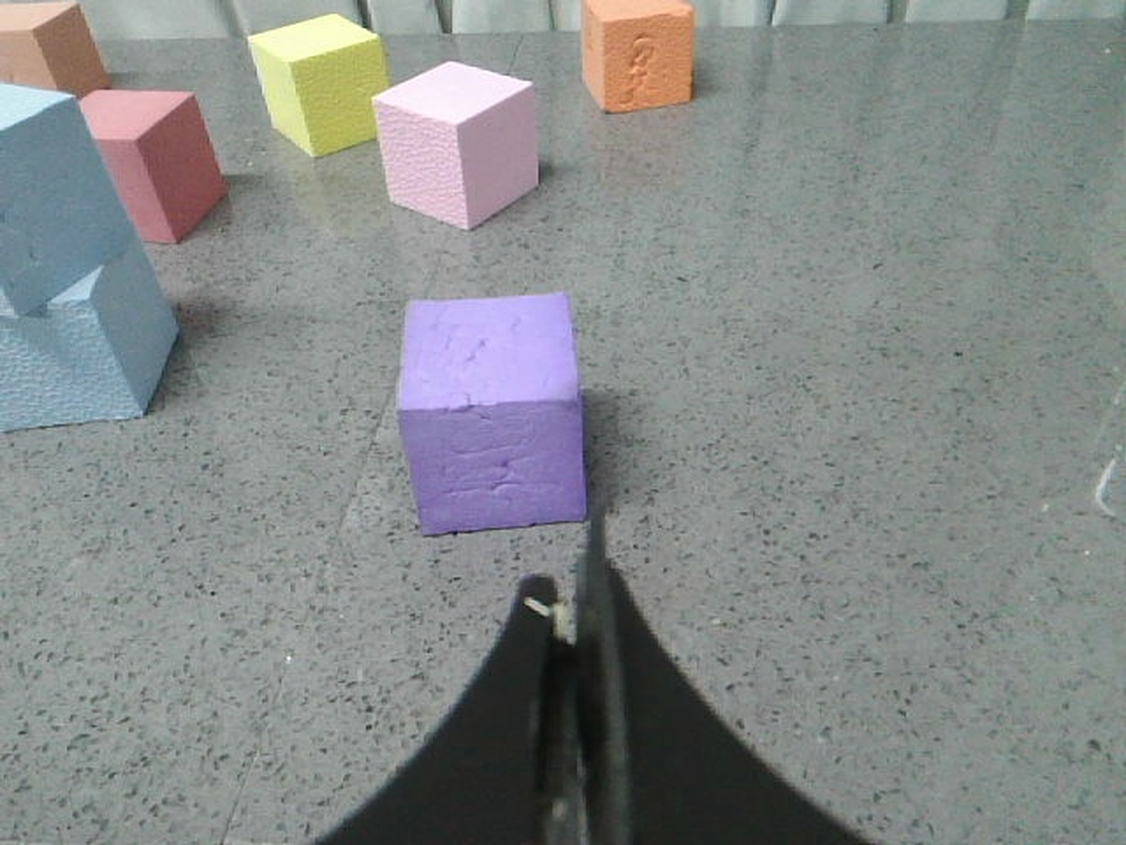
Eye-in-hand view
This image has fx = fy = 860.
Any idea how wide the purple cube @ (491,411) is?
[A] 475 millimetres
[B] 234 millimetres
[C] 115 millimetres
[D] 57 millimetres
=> [D]
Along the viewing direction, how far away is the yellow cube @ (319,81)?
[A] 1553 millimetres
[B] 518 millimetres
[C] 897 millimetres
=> [B]
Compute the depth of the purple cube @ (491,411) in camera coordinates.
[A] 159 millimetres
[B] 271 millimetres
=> [B]
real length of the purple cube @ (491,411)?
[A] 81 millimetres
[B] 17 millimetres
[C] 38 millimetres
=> [A]
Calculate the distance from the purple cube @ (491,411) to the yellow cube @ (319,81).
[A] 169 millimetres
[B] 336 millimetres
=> [B]
